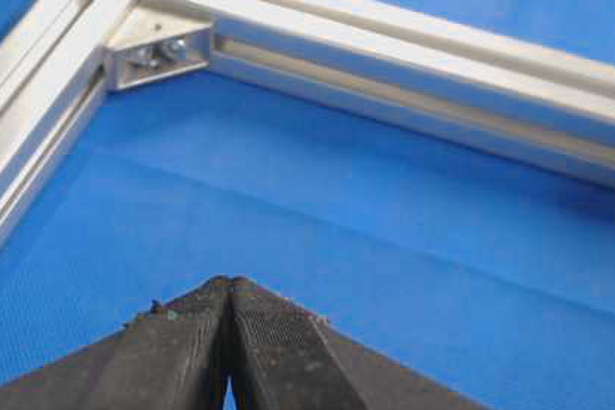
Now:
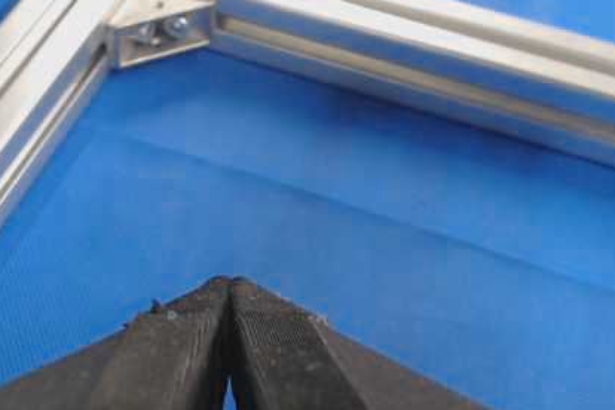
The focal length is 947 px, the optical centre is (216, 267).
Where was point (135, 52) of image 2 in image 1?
[134, 74]
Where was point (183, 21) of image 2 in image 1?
[181, 43]
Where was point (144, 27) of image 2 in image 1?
[143, 49]
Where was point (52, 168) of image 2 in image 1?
[52, 190]
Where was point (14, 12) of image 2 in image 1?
[14, 34]
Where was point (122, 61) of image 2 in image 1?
[120, 83]
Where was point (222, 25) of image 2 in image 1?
[220, 48]
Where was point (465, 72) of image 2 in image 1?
[465, 95]
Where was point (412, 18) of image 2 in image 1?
[411, 41]
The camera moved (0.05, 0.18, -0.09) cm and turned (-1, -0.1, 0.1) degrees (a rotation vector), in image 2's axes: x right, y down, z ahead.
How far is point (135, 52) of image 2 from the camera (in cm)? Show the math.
Match in image 1: (134, 74)
Lens distortion: small
Corrected for the turn = (134, 74) rotated by (1, 0.1, -0.1) degrees = (135, 57)
Disparity in y = 57 − 52 = 5 px, too small to triangulate
Depth ≈ 33.1 cm
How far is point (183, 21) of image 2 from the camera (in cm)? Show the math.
Match in image 1: (181, 43)
Lens distortion: small
Corrected for the turn = (181, 43) rotated by (1, 0.1, -0.1) degrees = (182, 26)
Disparity in y = 26 − 21 = 5 px, too small to triangulate
Depth ≈ 32.6 cm
